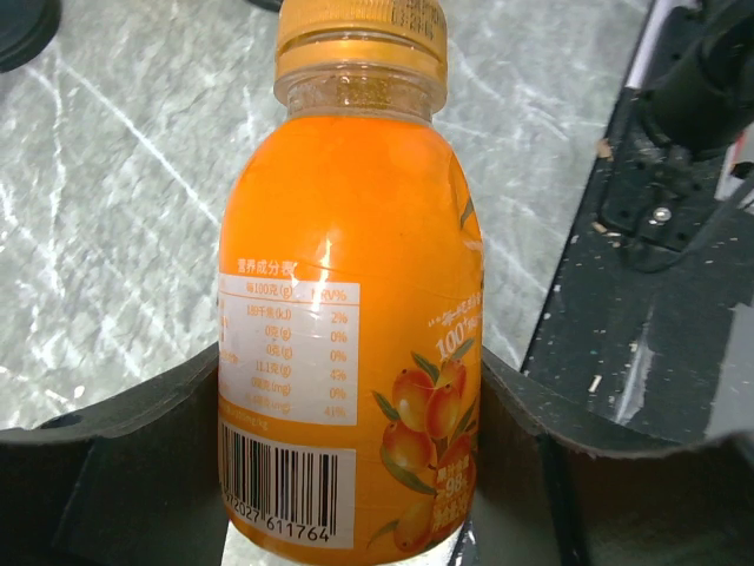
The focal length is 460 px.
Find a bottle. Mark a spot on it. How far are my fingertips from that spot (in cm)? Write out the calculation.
Where the fingertips would meet: at (357, 340), depth ~ 14.9 cm
Bottle: at (349, 300), depth ~ 8.2 cm
Ahead = object depth - fingertip depth = 8.2 - 14.9 = -6.7 cm
Right of the fingertips ~ 0.1 cm
Down from the fingertips ~ -1.5 cm
Straight-line distance = sqrt(ahead**2 + right**2 + down**2) = sqrt((-6.7)**2 + 0.1**2 + (-1.5)**2) = 6.9 cm
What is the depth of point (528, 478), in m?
0.075
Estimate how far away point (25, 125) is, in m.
0.347
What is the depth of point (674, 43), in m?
0.349
